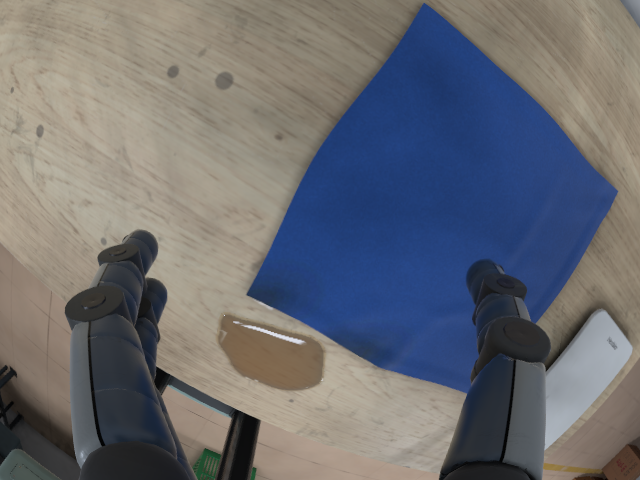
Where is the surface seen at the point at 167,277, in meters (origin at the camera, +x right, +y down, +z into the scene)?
(-0.130, 0.032, 0.246)

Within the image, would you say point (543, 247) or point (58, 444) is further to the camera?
point (58, 444)

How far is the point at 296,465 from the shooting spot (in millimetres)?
1528

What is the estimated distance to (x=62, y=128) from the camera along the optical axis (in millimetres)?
206

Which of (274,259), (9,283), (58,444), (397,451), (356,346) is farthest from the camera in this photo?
(58,444)

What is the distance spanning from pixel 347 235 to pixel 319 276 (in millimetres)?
39

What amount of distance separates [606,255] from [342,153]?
12.12 inches

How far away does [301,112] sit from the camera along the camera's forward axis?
210 millimetres

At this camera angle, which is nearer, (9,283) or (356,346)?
(356,346)

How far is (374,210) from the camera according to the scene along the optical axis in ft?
0.745

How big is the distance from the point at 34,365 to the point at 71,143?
7.329 ft

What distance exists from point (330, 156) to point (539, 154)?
0.176m

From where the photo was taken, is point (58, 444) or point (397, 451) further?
point (58, 444)

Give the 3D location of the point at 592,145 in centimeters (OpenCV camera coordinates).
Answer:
(25.8, -9.0, 21.2)

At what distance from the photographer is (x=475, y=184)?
22.1 centimetres

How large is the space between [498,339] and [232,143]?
205mm

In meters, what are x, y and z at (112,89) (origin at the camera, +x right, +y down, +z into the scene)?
(-0.170, -0.123, 0.199)

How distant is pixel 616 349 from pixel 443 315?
0.951 feet

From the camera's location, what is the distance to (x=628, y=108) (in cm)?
19.7

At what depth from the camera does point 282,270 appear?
0.240m

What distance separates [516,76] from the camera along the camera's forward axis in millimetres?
198

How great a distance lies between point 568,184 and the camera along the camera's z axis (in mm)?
219

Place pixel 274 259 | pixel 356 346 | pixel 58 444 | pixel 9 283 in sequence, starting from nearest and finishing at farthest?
pixel 274 259
pixel 356 346
pixel 9 283
pixel 58 444
